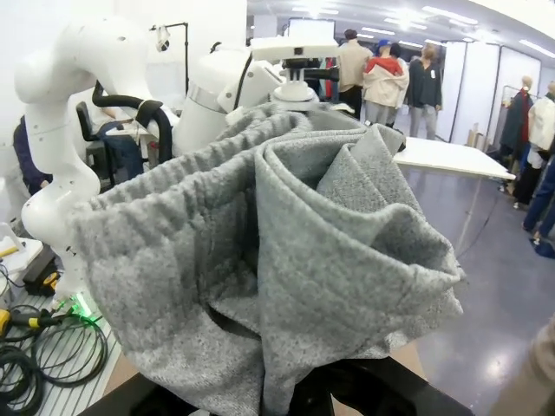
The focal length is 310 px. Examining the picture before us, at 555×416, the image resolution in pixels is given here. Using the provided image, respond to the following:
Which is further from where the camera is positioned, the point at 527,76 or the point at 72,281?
the point at 527,76

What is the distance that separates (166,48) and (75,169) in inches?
76.64

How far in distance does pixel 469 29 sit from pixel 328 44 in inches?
248.99

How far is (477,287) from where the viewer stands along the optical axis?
193.6 cm

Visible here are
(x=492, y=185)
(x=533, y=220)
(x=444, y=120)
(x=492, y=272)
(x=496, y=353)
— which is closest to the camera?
(x=496, y=353)

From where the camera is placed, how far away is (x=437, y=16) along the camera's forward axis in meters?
4.269

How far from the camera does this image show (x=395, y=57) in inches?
132.84

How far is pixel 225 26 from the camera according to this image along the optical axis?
3.295 metres

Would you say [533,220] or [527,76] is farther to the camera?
[527,76]

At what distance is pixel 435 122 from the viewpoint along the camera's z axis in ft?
13.310

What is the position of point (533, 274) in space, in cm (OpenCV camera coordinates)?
(216.2, 47.2, 200.2)

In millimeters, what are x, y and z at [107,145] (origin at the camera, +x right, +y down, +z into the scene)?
(-1635, -706, 2682)

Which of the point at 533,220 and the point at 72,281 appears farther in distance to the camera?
the point at 533,220

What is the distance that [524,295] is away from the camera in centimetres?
180.5

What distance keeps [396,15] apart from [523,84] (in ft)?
10.322

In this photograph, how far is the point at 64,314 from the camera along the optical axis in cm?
68.5

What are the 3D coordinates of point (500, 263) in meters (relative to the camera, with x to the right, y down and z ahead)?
(1.874, 0.375, 2.166)

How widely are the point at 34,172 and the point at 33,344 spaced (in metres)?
1.798

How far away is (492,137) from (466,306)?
3.670 meters

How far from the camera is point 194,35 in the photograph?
331.4 cm

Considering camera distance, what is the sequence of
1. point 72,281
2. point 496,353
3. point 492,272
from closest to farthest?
point 72,281 < point 496,353 < point 492,272

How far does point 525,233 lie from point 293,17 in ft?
17.418

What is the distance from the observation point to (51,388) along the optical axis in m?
0.544
